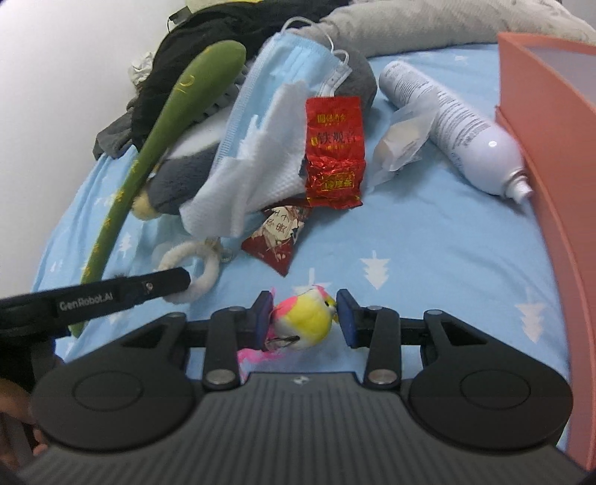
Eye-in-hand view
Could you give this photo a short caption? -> A black gripper reaches for a small colorful toy on a blue bedsheet scattered with household items.
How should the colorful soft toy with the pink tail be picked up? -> Gently, with a light squeeze
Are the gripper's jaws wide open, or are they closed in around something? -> They are closed in around a small colorful toy.
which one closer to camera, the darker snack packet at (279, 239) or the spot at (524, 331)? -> the spot at (524, 331)
